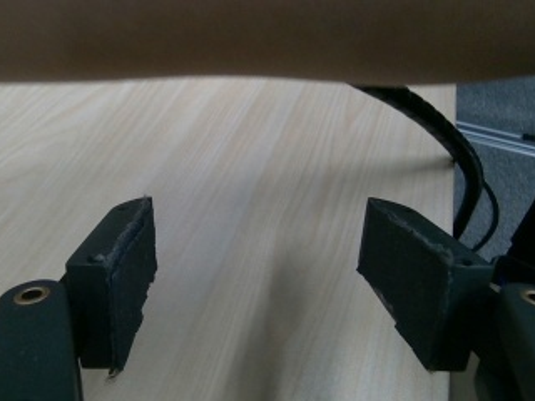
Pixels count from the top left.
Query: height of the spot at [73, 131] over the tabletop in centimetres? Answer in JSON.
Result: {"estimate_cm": 0.0}
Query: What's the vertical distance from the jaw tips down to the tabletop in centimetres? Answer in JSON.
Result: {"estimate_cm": 6.6}
